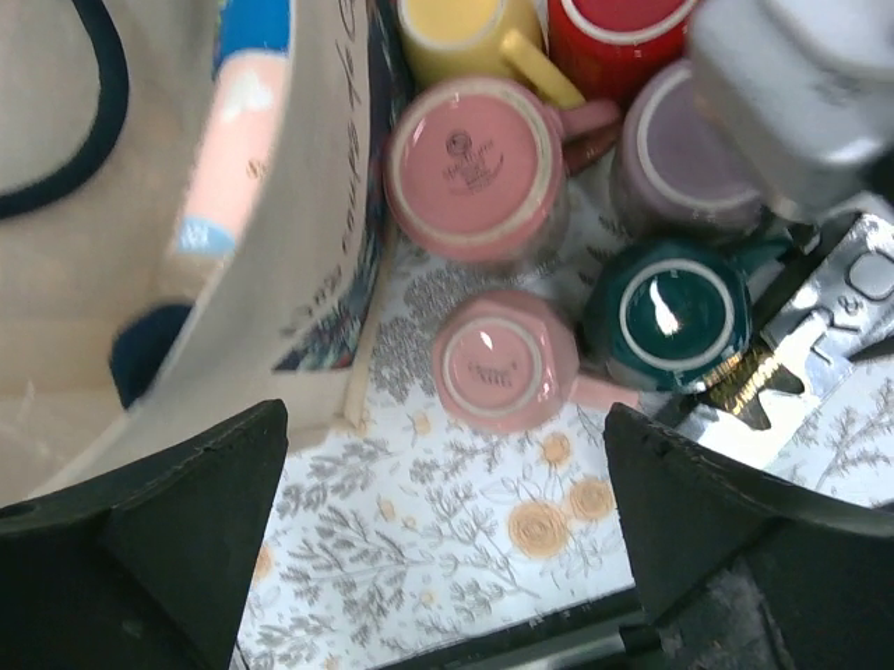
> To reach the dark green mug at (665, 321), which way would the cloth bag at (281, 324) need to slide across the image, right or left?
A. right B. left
A. right
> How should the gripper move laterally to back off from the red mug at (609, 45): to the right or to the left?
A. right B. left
B. left
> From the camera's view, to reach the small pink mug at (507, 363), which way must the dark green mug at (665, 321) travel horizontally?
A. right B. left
B. left
